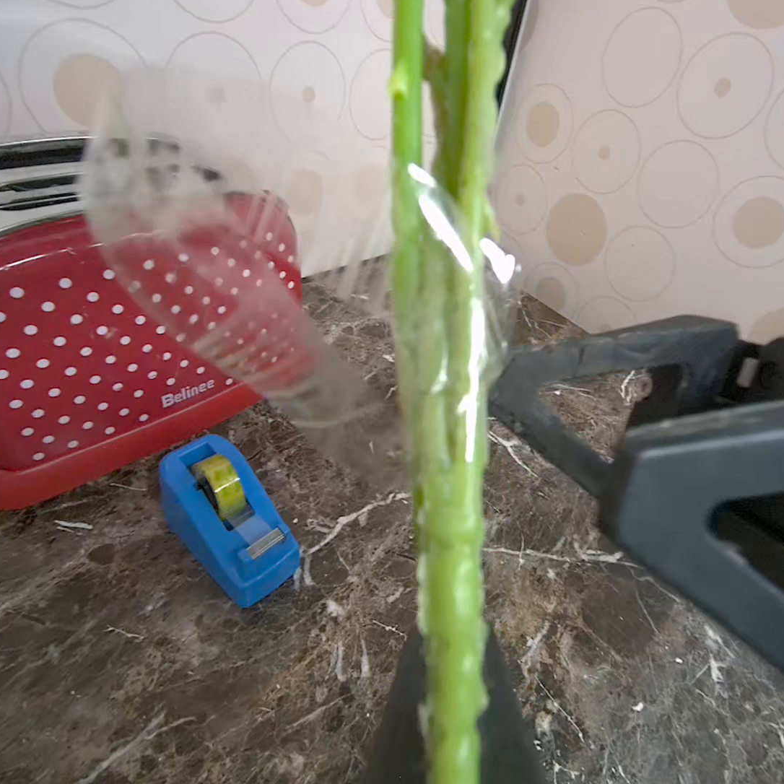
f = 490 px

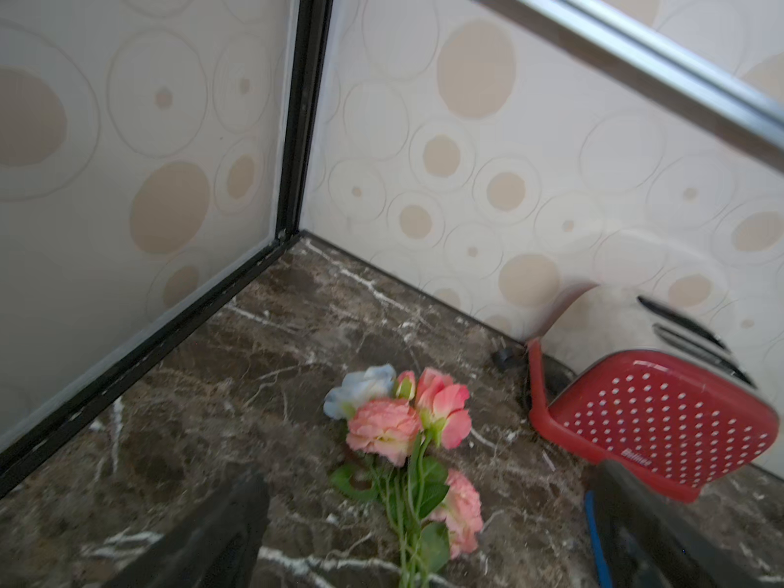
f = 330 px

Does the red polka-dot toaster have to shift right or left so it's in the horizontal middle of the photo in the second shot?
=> Left.
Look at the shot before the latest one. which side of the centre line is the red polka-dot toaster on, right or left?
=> Left.
